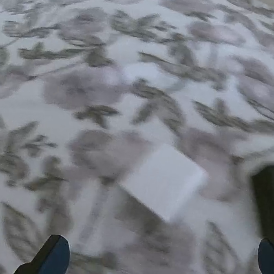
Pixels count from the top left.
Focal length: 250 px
Operator: Estimate the white box at column 165, row 187's real width, not how big it looks in the image. Answer in metres. Answer in JSON.
Robot: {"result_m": 0.040}
Operator: What is the distance between the camera and the white box at column 165, row 187? Answer in metres. Answer in JSON.
Robot: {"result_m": 0.151}
